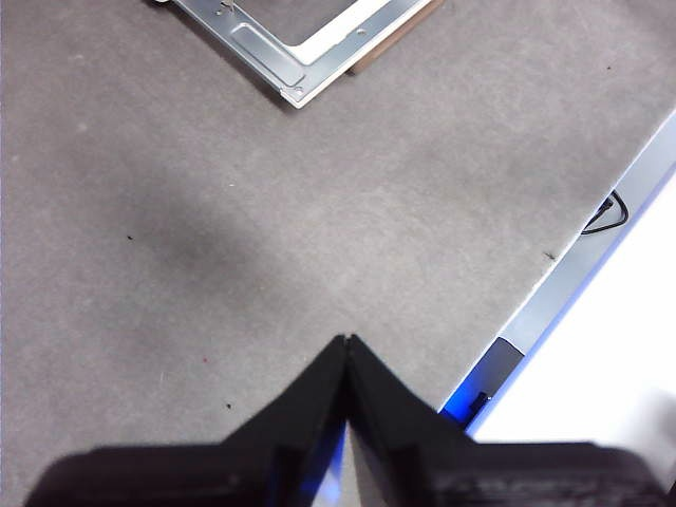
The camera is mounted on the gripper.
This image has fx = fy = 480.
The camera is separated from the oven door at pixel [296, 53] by 38.3cm.
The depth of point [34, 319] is 34.0cm.
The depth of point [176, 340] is 34.4cm.
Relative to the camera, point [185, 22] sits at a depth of 43.2cm.
